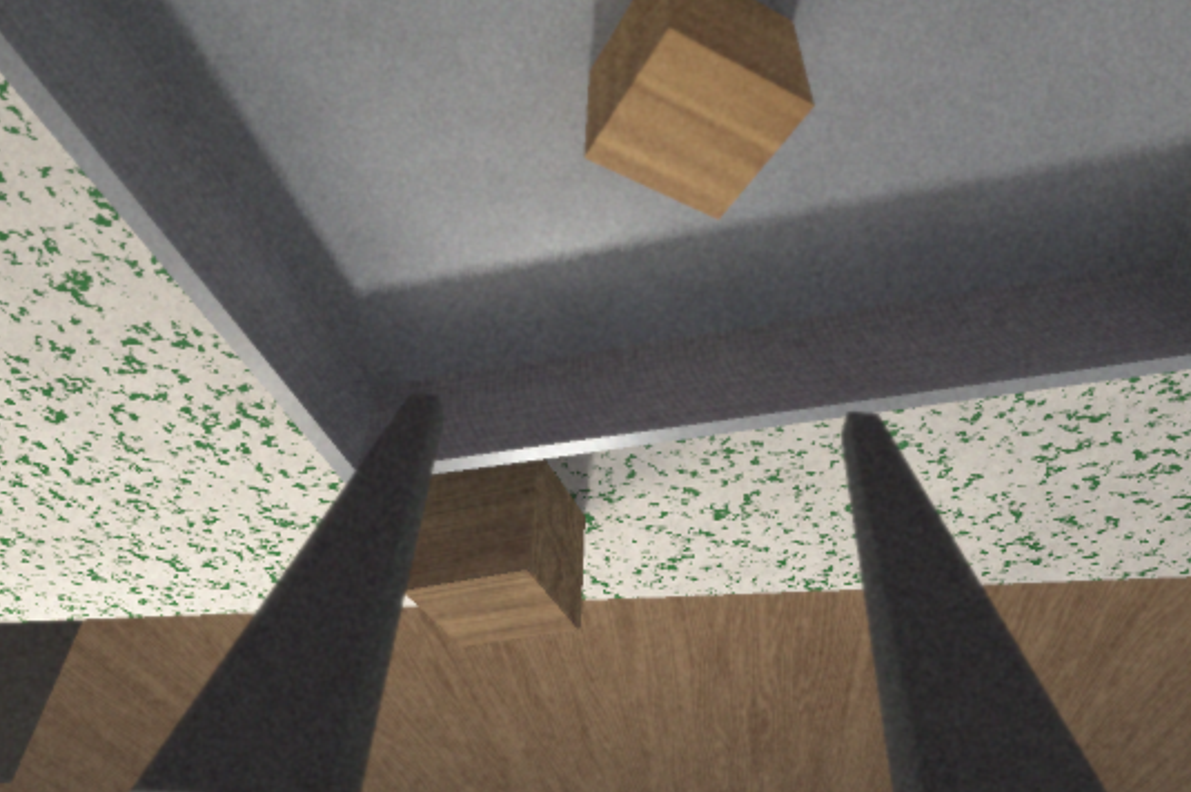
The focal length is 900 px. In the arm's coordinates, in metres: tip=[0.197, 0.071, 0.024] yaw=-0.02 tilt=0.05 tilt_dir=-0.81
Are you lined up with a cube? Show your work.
Cube: pixel (695, 87)
Spot straight below the gripper: (638, 100)
Offset right in the image ≈ 0.010 m
Offset up in the image ≈ 0.022 m
Image right, in the arm's axes = (cos(yaw), sin(yaw)) = (cos(-0.02), sin(-0.02)) = (1.000, -0.020)
Image up, in the arm's axes = (-sin(yaw), cos(yaw)) = (0.020, 1.000)
Move = offset right * image right + offset up * image up = 0.010 * (1.000, -0.020) + 0.022 * (0.020, 1.000) = (0.010, 0.022) m
New position = tip + move = (0.197, 0.071) + (0.010, 0.022) = (0.207, 0.093) m
Length of the move = sqrt(0.010^2 + 0.022^2) = 0.024 m
Lined up (within 0.02 m)? 0.024 >= 0.02, so no
